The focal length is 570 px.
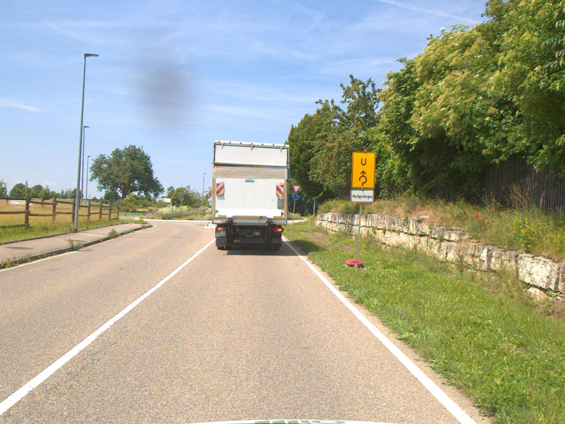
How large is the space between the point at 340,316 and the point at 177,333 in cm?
258

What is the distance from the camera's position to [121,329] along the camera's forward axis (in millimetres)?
7341

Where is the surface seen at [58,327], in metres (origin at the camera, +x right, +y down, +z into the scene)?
(-2.94, 1.44, 7.42)

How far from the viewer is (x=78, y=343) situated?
653 centimetres

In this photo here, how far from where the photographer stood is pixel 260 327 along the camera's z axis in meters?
7.60

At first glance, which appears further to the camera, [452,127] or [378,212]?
[378,212]

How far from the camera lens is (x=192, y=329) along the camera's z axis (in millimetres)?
7416

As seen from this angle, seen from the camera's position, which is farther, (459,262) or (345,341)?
(459,262)

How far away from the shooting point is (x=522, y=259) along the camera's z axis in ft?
35.8

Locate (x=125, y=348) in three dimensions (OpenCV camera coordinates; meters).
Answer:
(-1.77, 1.47, 6.40)

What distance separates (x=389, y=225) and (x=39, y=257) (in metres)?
12.1

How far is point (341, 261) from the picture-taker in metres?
15.9

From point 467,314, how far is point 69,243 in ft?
52.3

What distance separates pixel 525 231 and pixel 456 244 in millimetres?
3201

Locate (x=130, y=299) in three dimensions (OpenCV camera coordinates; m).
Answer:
(-2.57, 1.41, 9.60)

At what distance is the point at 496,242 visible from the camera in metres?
12.6

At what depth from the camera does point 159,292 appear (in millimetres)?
10668

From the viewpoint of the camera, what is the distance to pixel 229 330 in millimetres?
7389

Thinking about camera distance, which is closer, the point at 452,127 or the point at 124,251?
the point at 452,127

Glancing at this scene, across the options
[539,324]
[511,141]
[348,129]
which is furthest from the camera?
[348,129]

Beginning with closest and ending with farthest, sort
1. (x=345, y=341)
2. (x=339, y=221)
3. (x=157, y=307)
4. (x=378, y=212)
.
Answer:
(x=345, y=341)
(x=157, y=307)
(x=378, y=212)
(x=339, y=221)

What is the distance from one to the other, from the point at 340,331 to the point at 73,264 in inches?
379

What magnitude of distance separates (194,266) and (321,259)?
3.70 metres
